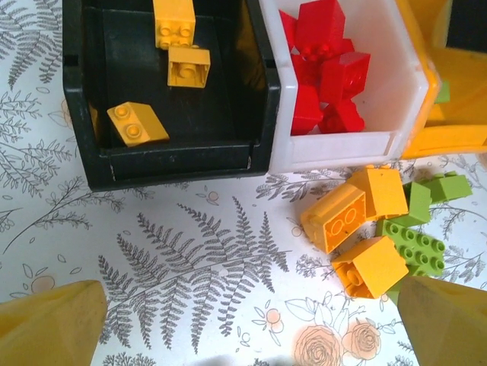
Q1. How far forward until the jaws are level with the orange lego @ (373, 266)?
A1. roughly 9.9 cm

Q2. Is the orange lego @ (373, 266) on the left or right of the gripper as seen in the photo?
A2. right

Q3. Is the fingertip distance to the red lego @ (320, 27) shorter than 10 cm? Answer yes or no.
A3. no

Q4. In the direction the gripper is pointing, how far off is the red plastic toy brick @ (344, 72)?
A4. roughly 17.5 cm

Q5. what correction lines the end effector up with the red plastic toy brick @ (344, 72)? horizontal and vertical
A5. 7.4 cm right, then 4.9 cm up

